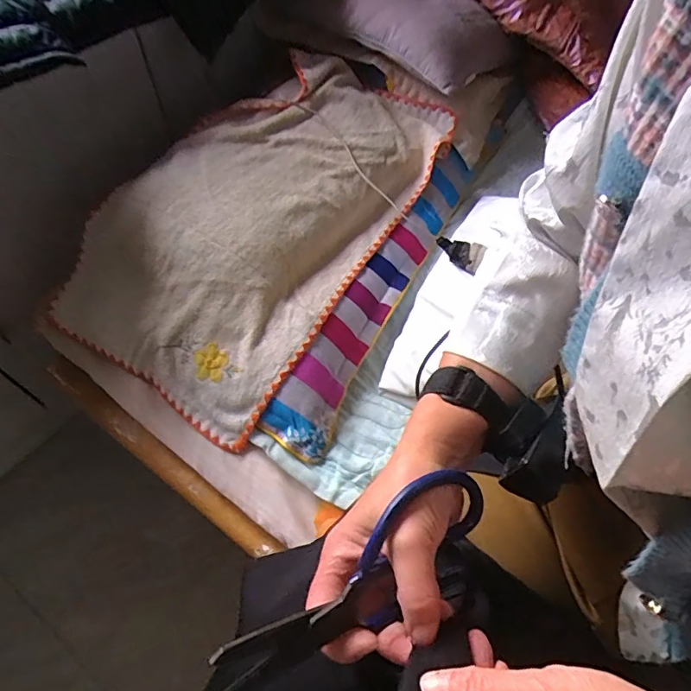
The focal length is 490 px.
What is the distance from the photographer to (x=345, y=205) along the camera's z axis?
67.1 cm

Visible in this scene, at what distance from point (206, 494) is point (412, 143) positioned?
1.870 feet

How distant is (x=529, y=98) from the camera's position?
893 mm

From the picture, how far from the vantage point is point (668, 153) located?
0.595ft

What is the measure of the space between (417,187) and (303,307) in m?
0.283

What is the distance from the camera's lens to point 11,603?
0.858 metres

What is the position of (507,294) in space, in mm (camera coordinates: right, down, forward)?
(111, -35, 336)

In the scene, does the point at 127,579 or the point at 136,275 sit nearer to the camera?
the point at 136,275

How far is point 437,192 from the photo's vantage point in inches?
29.10

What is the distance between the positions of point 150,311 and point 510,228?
1.622ft

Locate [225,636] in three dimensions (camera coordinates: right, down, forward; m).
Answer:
(-0.205, 0.499, 0.842)

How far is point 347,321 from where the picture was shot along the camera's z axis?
615mm

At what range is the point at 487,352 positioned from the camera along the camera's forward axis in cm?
32.9

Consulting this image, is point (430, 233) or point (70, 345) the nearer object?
point (70, 345)

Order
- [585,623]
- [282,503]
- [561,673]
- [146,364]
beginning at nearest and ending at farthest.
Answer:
[561,673], [585,623], [282,503], [146,364]

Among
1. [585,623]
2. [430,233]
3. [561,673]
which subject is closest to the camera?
[561,673]

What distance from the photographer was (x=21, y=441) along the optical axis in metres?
0.940

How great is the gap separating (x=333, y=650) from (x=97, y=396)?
0.505m

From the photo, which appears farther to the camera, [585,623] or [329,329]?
[329,329]

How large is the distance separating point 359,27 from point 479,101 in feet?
0.731

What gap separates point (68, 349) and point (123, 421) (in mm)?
130

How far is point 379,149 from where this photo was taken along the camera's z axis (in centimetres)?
71.3

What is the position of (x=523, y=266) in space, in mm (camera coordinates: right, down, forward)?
(123, -54, 337)
